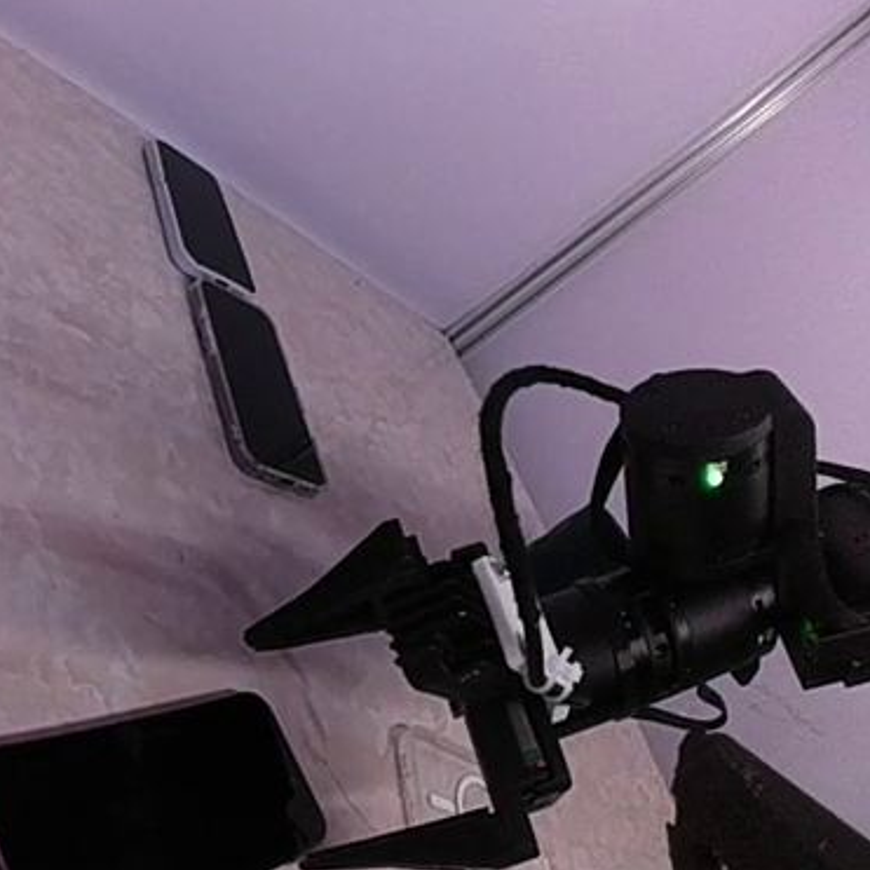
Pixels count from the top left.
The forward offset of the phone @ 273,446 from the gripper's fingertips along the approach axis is 13.8 inches.
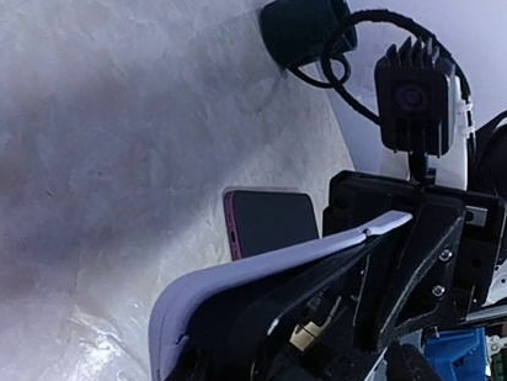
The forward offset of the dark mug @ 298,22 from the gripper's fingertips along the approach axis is 15.9 inches.
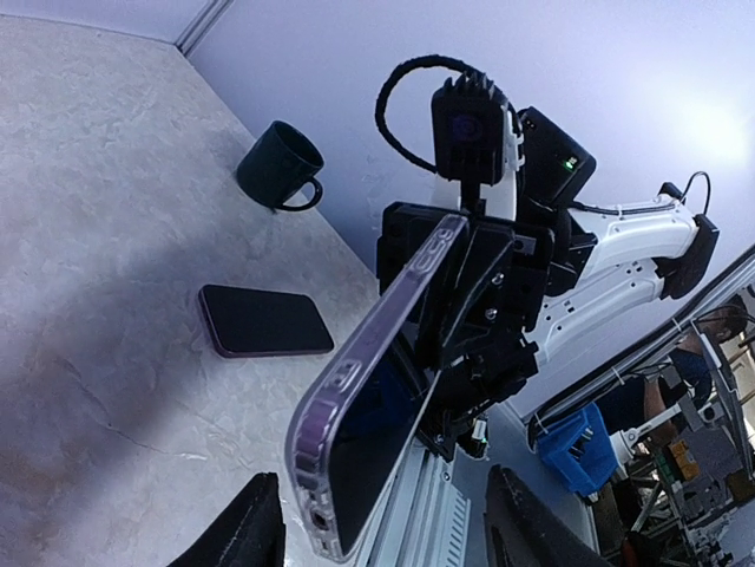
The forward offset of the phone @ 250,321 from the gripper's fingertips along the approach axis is 9.8 inches.
